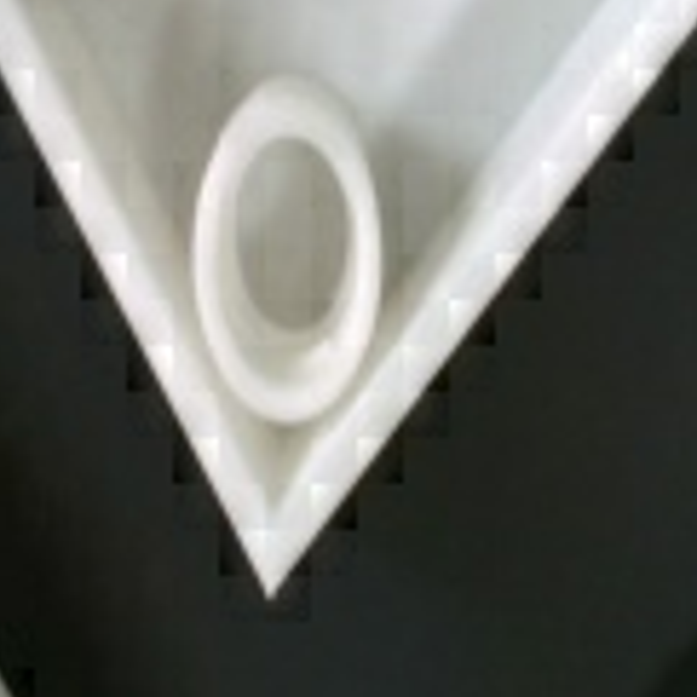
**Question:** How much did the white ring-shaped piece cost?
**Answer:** Can't tell from the photo.

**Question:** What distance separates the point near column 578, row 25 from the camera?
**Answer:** 0.182 meters.

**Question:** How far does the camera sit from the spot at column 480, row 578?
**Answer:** 0.196 meters.

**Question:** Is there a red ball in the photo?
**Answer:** No, there isn't.

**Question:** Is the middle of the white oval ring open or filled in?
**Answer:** The middle of the ring is open.

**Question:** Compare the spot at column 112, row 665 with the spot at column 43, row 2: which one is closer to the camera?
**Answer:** The spot at column 43, row 2.

